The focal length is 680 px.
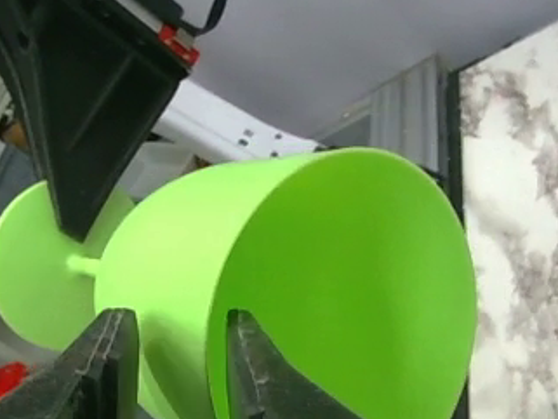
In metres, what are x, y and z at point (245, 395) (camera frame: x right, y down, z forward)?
(-0.005, 0.026, 0.094)

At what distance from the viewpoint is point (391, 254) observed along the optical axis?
0.625ft

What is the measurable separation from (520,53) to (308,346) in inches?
25.56

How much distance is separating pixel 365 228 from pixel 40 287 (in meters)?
0.147

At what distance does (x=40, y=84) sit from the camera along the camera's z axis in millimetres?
264

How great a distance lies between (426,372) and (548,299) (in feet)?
1.364

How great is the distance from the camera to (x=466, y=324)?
184 mm

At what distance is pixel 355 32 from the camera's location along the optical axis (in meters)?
0.852

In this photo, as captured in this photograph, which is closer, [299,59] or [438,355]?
[438,355]

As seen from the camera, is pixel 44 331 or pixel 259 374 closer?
pixel 259 374

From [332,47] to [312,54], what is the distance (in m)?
0.028

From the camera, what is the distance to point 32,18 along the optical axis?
259 millimetres

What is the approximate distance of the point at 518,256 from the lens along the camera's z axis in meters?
0.607

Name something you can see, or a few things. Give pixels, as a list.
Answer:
- glass (339, 280)

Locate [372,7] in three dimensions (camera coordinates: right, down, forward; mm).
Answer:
(108, -236, 825)

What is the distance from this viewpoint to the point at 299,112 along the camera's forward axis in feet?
3.150

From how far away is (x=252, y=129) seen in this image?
611 mm

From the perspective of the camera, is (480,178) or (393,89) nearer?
(480,178)
